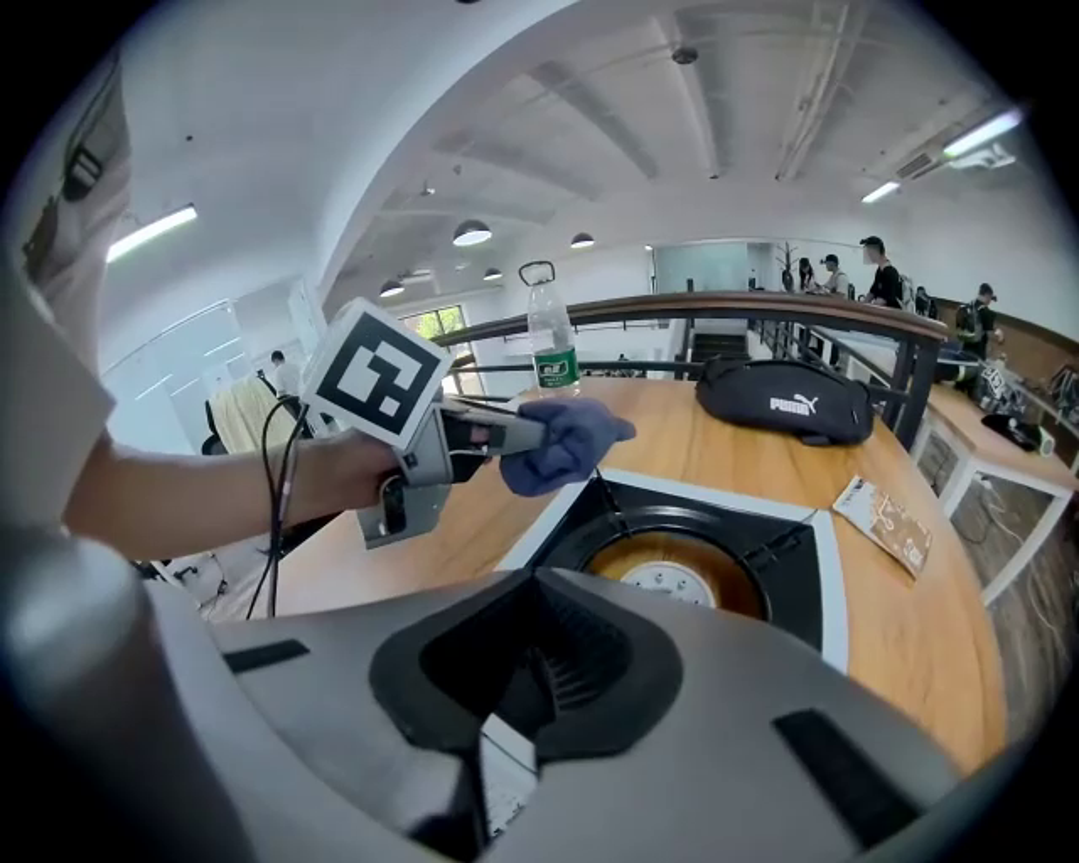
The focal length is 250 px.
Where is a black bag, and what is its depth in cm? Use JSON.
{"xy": [735, 396], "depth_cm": 41.3}
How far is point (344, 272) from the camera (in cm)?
351.3
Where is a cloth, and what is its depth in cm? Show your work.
Location: (582, 430)
Edge pixels: (550, 398), (577, 479)
Span in the image = √((577 - 550)² + (479 - 398)²) = 85 px
Physical span ≈ 8.8 cm
Depth = focal length × physical span / span in the image = 250 × 8.8 / 85 = 25.9 cm
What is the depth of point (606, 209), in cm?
379.4
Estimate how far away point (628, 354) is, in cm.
464.9
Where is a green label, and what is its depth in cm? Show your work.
Location: (557, 369)
Edge pixels: (536, 373), (577, 365)
Span in the image = √((577 - 536)² + (373 - 365)²) = 42 px
Physical span ≈ 8.6 cm
Depth = focal length × physical span / span in the image = 250 × 8.6 / 42 = 51.2 cm
